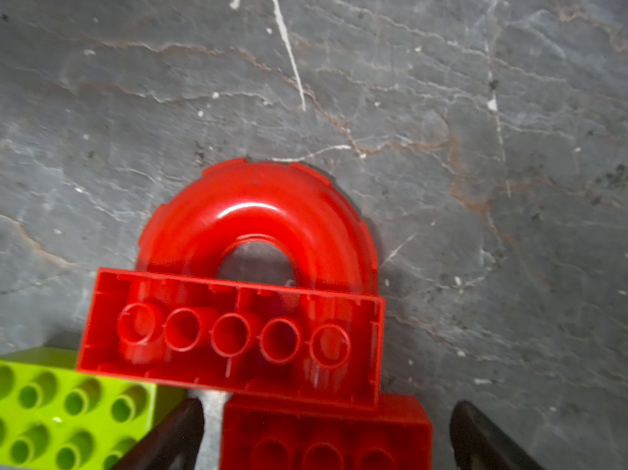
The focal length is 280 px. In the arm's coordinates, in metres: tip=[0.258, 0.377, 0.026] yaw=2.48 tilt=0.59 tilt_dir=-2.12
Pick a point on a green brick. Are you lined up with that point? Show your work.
Green brick: pixel (58, 420)
Going straight down, the gripper lands at: (324, 412)
Gap right in the image ~ -0.089 m
Gap up in the image ~ -0.002 m
Image right, in the arm's axes = (cos(yaw), sin(yaw)) = (cos(2.48), sin(2.48)) = (-0.789, 0.614)
Image up, in the arm's axes = (-sin(yaw), cos(yaw)) = (-0.614, -0.789)
Move = gap right * image right + gap up * image up = -0.089 * (-0.789, 0.614) + (-0.002) * (-0.614, -0.789) = (0.071, -0.053) m
Target = tip + move = (0.258, 0.377) + (0.071, -0.053) = (0.329, 0.324) m
Distance to move = sqrt(0.071**2 + (-0.053)**2) = 0.089 m
Lined up (within 0.02 m)? 0.089 >= 0.02, so no
